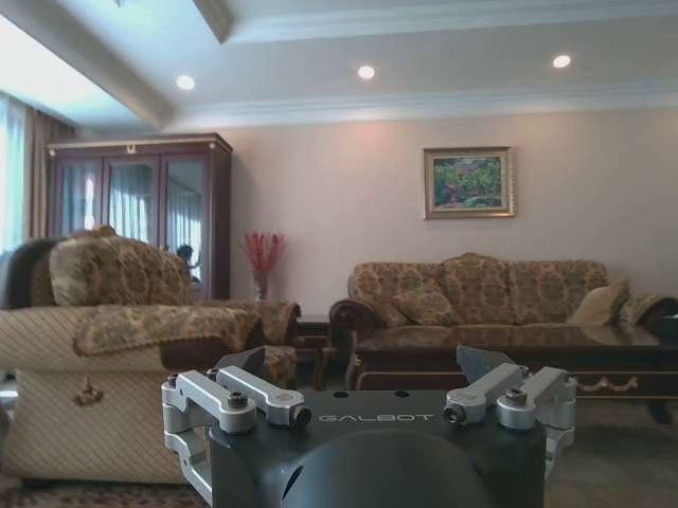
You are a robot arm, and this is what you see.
Question: what depth is the table at <593, 375> at
Answer: Close to 1.57 meters.

Question: is the point at <140, 370> behind the point at <644, 178> depth-wise
Yes or no?
Answer: no

Question: Camera-to-point at <222, 19> range?
Answer: It's roughly 2.86 meters from the lens.

Question: I'm checking: the point at <653, 167> further than 2.7 meters from the camera? Yes or no?
Answer: yes

Question: Tell me the distance between the table at <593, 375> and the point at <140, 370>.
Answer: Around 1.66 meters, point to point.

Question: How long would a straight line from the point at <653, 167> to the point at <644, 178> be?
Answer: Approximately 0.12 meters.

Question: I'd like the distance from the camera to the point at <327, 196>.
Answer: Roughly 3.82 meters.

